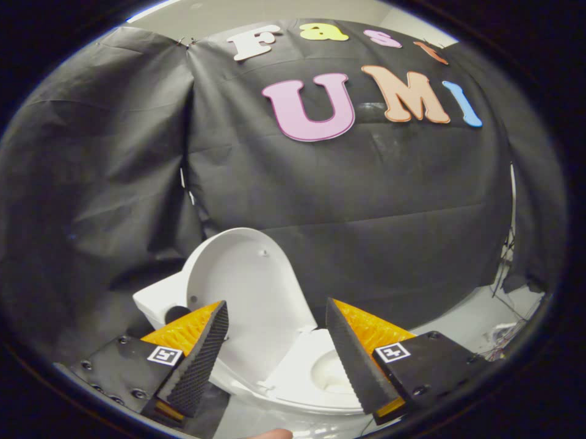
Input: Compute the depth of pixel (350, 130) in camera coordinates.
Output: Pixel (350, 130) sits about 58.2 cm away.
Input: Is the camera more than 30 cm away from pixel (156, 162)?
Output: Yes
Input: What distance is pixel (187, 108) from the camera at?
Output: That's 58.1 cm.
